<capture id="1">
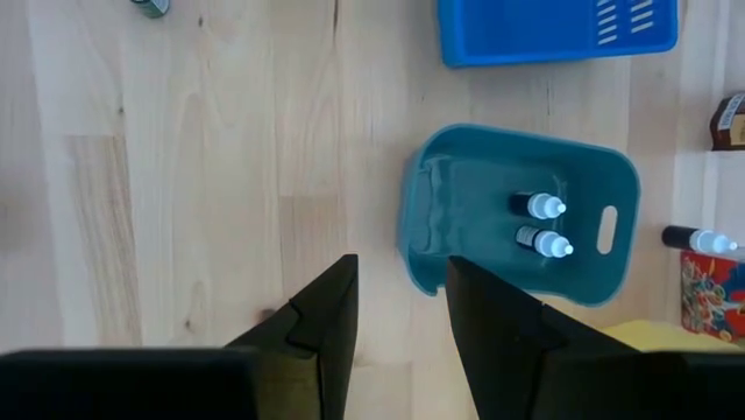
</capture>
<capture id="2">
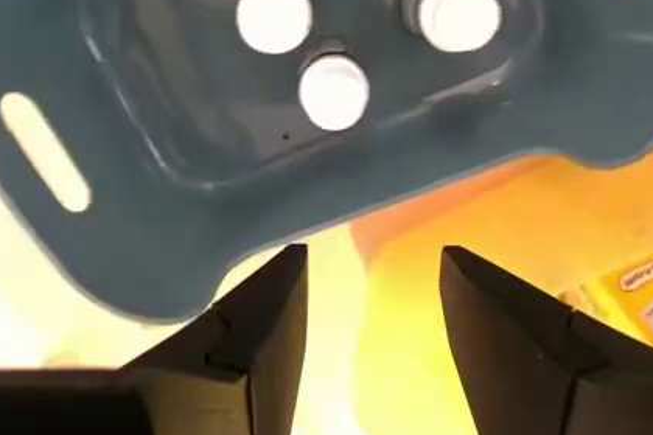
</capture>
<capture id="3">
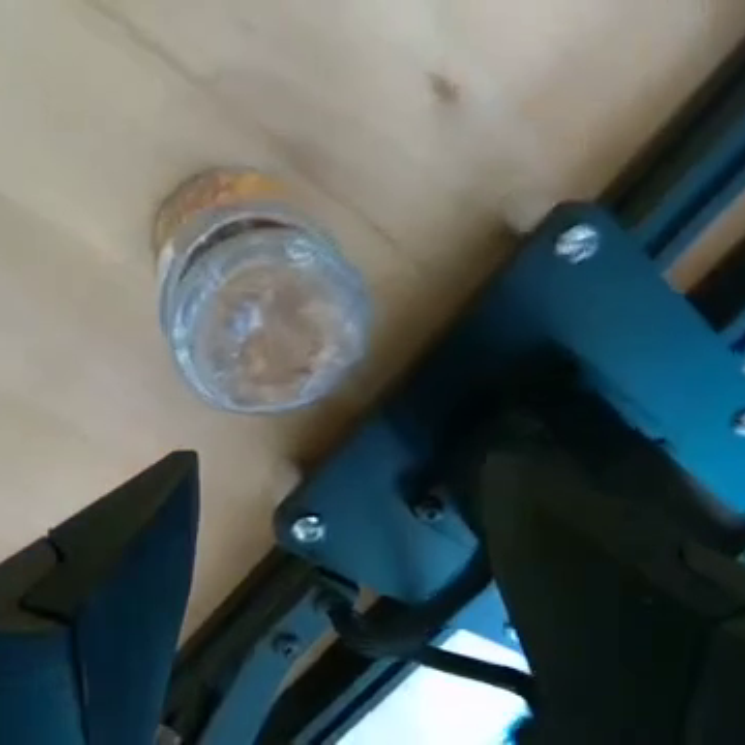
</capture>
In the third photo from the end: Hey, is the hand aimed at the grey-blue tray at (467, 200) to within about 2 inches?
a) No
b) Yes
a) No
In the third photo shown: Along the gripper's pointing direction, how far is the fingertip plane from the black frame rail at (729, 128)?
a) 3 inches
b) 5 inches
a) 3 inches
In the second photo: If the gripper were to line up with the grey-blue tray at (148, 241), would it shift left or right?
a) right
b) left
b) left
